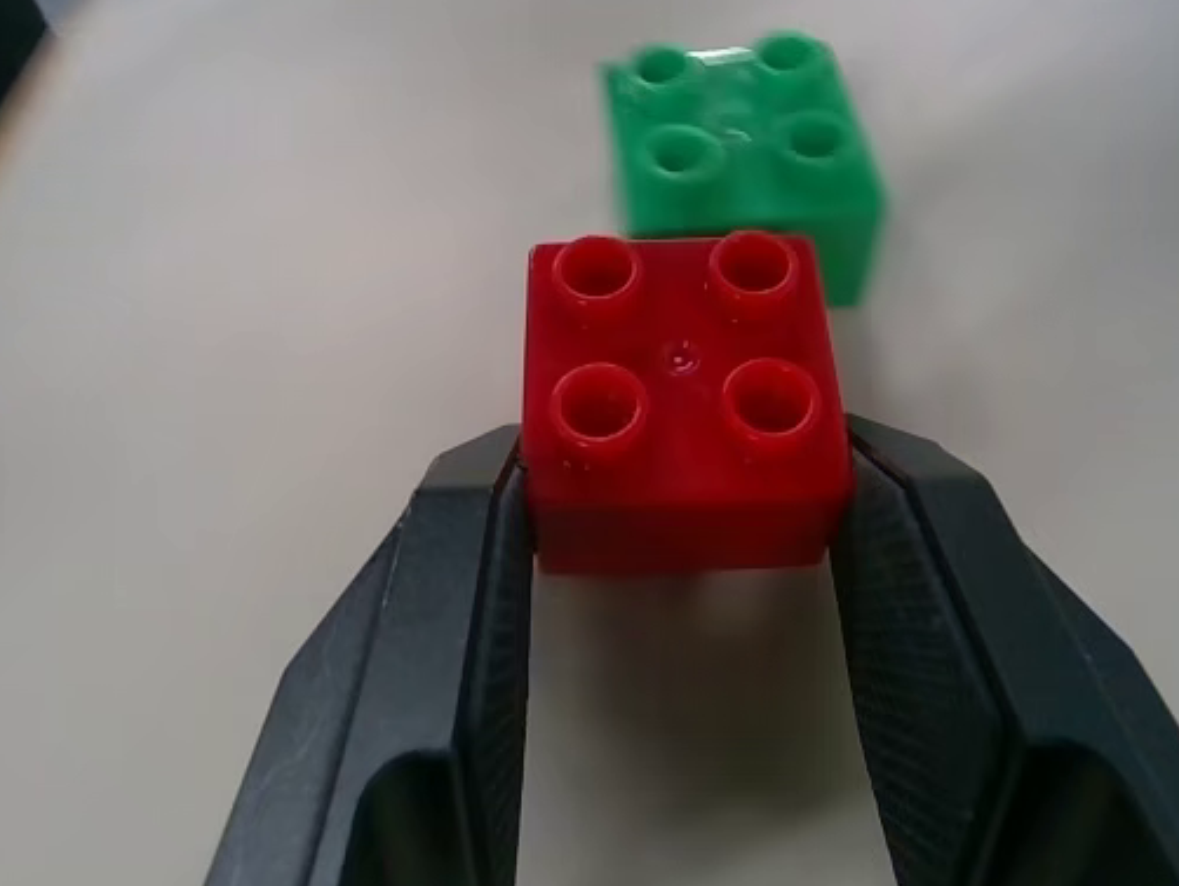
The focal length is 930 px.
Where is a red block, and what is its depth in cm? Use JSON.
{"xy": [682, 403], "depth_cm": 8.7}
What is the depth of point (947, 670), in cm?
6.3
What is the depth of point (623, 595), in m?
0.104
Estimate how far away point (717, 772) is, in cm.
9.3
